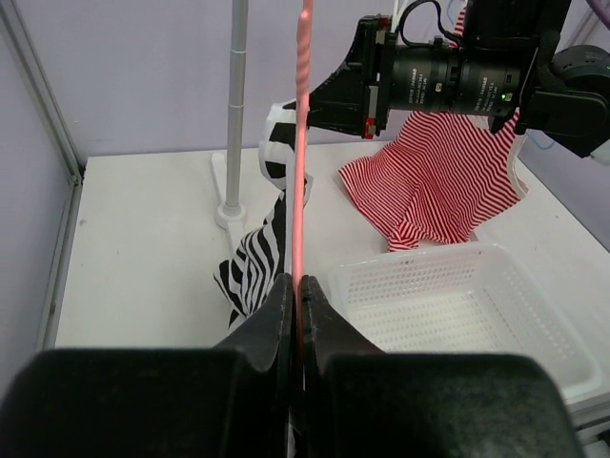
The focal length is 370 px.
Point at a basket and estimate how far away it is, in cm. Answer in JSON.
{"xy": [464, 298], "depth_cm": 68.9}
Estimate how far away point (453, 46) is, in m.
0.31
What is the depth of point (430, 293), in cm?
67.7
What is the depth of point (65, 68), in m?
0.67
